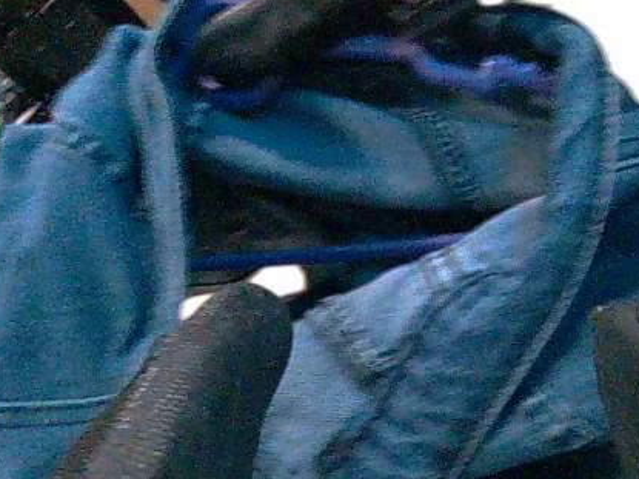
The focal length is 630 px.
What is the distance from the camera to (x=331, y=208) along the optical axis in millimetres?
228

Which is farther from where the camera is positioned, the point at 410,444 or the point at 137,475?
the point at 410,444

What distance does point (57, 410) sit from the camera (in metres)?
0.194

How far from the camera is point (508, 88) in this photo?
20.7 centimetres

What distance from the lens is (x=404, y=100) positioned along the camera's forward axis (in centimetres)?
21.8

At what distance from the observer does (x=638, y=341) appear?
80mm

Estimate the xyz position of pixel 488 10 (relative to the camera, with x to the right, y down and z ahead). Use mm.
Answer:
(58, -79, 213)

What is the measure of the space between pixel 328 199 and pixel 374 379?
0.080 meters

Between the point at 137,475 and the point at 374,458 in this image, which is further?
the point at 374,458

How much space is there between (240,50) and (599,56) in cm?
11.4

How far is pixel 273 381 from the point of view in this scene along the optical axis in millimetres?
98

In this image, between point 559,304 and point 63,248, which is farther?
point 63,248

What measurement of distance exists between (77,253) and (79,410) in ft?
0.159

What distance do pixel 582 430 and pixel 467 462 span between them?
29mm

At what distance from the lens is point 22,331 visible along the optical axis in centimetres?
19.8

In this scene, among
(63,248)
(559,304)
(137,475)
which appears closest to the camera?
(137,475)

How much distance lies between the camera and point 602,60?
0.171 metres

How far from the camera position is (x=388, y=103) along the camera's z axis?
0.718 ft

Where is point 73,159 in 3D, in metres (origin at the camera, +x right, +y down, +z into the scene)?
(-0.079, -0.025, 0.212)

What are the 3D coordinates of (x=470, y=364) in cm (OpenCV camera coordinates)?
(3.7, 3.1, 14.9)

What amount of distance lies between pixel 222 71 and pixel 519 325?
13.4cm

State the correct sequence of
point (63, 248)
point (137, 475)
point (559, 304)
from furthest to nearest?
1. point (63, 248)
2. point (559, 304)
3. point (137, 475)

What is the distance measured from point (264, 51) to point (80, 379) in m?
0.120
